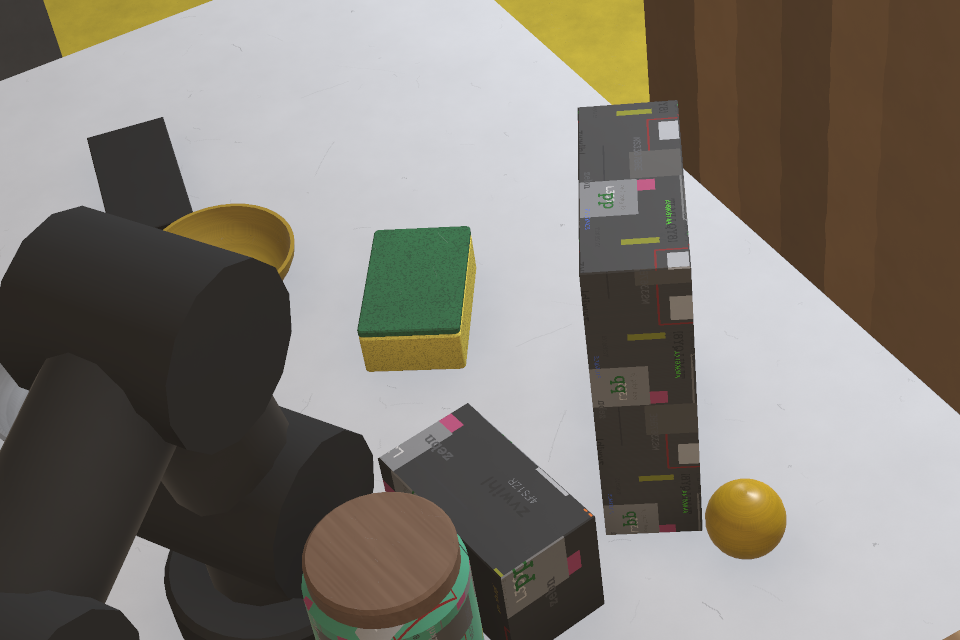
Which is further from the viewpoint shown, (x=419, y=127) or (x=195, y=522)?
(x=419, y=127)

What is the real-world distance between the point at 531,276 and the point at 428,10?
14.66 inches

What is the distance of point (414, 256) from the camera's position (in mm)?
1189

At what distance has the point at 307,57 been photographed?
146.0 cm

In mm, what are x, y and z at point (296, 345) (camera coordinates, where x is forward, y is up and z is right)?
(1195, -18, -129)

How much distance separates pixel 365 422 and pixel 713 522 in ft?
0.85

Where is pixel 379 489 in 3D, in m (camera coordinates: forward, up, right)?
(1.087, -0.108, -0.064)

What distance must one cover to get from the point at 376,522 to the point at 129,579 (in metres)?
0.24

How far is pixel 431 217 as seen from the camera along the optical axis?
1.28 meters

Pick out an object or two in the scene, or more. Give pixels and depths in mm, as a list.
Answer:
- ball (745, 518): 980 mm
- jar (389, 573): 866 mm

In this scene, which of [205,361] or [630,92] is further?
[630,92]

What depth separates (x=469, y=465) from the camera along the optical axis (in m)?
0.98

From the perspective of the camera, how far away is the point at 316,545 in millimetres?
885

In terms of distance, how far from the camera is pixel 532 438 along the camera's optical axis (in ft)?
3.62

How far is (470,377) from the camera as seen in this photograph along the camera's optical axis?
1.15 m

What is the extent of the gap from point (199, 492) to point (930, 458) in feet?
1.49

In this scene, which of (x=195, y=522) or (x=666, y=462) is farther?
(x=666, y=462)

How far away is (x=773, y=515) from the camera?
984 millimetres
